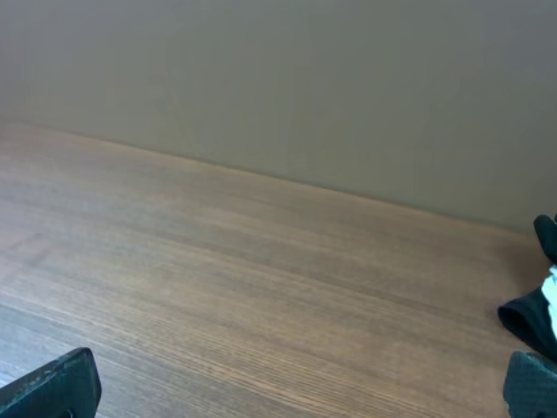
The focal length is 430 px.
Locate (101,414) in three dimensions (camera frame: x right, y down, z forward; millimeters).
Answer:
(-116, 135, 285)

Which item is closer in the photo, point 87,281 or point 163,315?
point 163,315

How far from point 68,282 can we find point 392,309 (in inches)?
11.98

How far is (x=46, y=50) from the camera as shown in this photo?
726 mm

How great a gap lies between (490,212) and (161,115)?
52.1 centimetres

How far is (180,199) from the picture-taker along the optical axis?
576 mm

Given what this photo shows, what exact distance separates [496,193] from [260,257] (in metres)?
0.335

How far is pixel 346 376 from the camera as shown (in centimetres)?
32.3

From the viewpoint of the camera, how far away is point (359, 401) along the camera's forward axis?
30.2cm

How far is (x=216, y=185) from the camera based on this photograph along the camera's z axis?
2.060 feet

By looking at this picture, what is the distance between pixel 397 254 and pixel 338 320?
0.474 ft

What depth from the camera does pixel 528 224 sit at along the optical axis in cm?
55.5

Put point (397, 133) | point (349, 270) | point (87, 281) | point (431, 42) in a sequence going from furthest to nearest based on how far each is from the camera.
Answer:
point (397, 133) > point (431, 42) > point (349, 270) > point (87, 281)

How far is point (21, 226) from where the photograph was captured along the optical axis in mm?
492

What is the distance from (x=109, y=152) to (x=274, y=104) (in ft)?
0.946

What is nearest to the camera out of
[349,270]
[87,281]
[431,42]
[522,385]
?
[522,385]

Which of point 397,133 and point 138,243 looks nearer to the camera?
point 138,243

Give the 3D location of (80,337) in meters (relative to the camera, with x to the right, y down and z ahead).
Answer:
(-0.155, 0.102, 0.345)

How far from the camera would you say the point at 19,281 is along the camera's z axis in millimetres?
404

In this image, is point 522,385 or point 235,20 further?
point 235,20

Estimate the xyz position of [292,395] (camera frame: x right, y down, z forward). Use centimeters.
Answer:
(1.1, 13.5, 30.4)

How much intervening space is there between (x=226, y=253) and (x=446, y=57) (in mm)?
353

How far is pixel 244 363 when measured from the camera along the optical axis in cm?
32.9
